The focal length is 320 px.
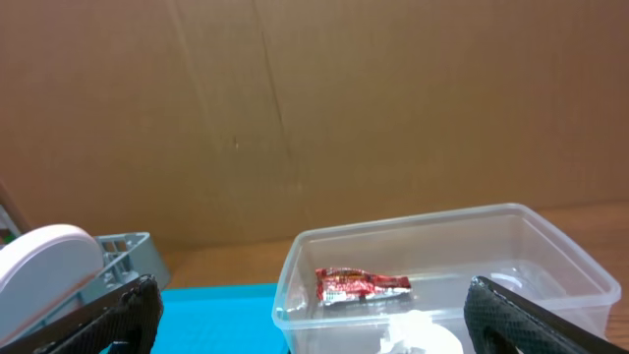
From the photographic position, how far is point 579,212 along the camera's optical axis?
0.547 metres

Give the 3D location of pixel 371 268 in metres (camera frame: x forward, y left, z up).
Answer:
(0.478, -0.089, -0.140)

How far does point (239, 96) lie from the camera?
595 millimetres

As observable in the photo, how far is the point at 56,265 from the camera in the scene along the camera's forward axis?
43.0cm

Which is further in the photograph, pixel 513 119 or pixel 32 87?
pixel 32 87

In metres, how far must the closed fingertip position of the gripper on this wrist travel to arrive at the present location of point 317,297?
0.399

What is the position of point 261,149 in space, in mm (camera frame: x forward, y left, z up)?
(627, 98, 50)

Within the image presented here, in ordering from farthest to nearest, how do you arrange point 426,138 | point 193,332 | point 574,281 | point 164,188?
point 164,188 → point 426,138 → point 193,332 → point 574,281

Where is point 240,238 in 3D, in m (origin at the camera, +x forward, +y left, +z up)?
(0.709, 0.159, -0.139)

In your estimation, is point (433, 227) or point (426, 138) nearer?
point (433, 227)

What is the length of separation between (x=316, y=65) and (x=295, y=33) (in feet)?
0.207

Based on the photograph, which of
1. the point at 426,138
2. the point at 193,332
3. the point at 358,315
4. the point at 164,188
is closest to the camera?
the point at 358,315

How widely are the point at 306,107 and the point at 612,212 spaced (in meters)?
0.548

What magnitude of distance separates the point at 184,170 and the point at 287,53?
0.325 metres

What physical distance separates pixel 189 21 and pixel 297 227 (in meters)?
0.441

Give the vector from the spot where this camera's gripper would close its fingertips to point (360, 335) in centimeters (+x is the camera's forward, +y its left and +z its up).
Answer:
(21.6, -4.8, -12.2)

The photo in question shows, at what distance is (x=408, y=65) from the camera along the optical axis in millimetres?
533

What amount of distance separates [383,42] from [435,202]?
307mm

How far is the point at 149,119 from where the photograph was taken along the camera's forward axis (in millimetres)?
641

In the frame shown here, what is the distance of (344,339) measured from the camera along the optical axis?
0.317m

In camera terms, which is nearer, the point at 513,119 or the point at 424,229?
the point at 424,229

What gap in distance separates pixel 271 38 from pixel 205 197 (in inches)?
13.83

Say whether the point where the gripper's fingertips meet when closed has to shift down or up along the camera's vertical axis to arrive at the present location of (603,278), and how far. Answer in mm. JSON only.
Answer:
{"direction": "down", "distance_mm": 55}

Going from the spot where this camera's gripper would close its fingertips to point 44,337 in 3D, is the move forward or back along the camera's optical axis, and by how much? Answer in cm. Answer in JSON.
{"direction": "back", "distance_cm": 3.6}

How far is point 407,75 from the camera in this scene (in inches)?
21.18

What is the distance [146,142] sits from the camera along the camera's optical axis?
2.169ft

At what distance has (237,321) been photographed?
1.567ft
